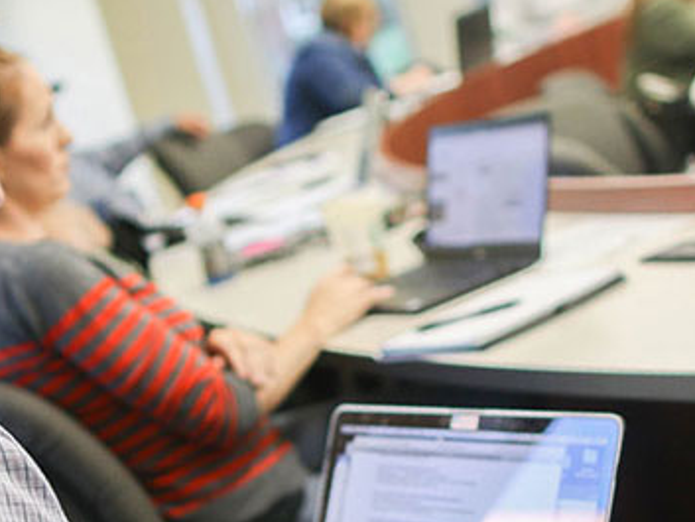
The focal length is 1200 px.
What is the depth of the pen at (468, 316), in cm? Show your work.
Opposite edges: (415, 330), (520, 300)
Actual size across the view ≈ 16.5 cm
Apparent size = √((520 - 415)² + (330 - 300)²) = 109 px
Depth = focal length · actual size / apparent size = 1200 · 16.5 / 109 = 181.7 cm
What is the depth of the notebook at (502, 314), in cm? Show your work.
Opposite edges: (398, 360), (617, 269)
Actual size across the view ≈ 34.6 cm
Apparent size = √((617 - 398)² + (360 - 269)²) = 237 px
Depth = focal length · actual size / apparent size = 1200 · 34.6 / 237 = 175.2 cm
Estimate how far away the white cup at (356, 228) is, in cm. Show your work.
Opposite edges: (370, 188), (370, 278)
Actual size across the view ≈ 17.5 cm
Apparent size = 278 - 188 = 90 px
Depth = focal length · actual size / apparent size = 1200 · 17.5 / 90 = 233.3 cm
